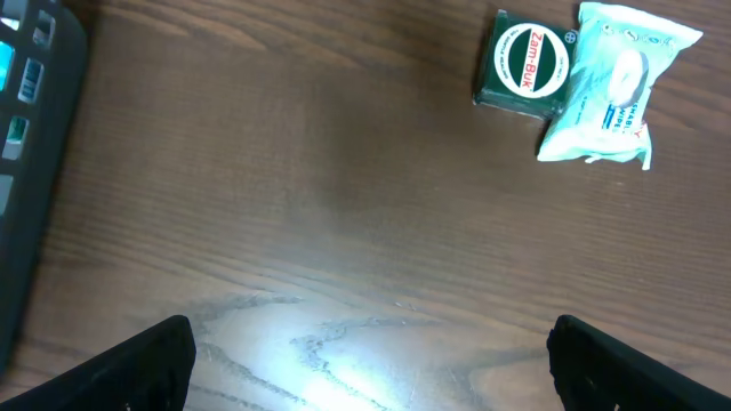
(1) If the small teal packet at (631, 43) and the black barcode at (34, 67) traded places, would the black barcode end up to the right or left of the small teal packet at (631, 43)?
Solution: right
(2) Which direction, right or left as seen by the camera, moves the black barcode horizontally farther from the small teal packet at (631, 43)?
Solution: left
